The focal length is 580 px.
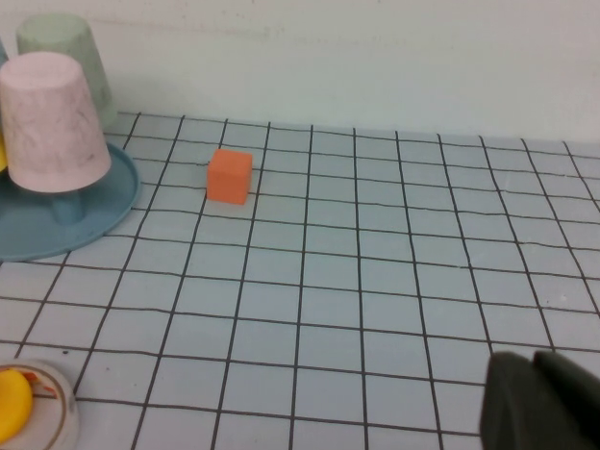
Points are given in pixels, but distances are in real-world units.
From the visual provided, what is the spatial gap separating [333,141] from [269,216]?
14.4cm

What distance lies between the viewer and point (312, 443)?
354 mm

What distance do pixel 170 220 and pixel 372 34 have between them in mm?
269

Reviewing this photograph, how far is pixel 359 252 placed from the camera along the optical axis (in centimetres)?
48.7

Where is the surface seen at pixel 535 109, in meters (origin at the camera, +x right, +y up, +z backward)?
(0.249, 0.123, -0.628)

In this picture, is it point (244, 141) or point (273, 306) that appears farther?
point (244, 141)

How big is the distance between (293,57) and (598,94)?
1.051ft

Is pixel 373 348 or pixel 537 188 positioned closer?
pixel 373 348

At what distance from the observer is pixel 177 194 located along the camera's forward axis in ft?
1.71

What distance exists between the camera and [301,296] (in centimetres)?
44.3

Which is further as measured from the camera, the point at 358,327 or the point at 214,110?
the point at 214,110

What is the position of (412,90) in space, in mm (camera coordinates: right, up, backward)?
(117, 140, -612)

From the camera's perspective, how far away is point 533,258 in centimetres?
50.3

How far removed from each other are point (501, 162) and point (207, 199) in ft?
1.01

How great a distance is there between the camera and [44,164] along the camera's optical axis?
0.41 meters

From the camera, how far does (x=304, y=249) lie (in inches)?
19.04

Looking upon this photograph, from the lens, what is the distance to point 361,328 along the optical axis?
0.43 m

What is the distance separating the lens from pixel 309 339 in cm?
41.2

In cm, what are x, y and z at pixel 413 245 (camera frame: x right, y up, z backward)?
(9.8, -1.8, -50.0)

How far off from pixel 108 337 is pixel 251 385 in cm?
10.4

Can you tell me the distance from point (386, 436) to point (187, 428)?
122 mm
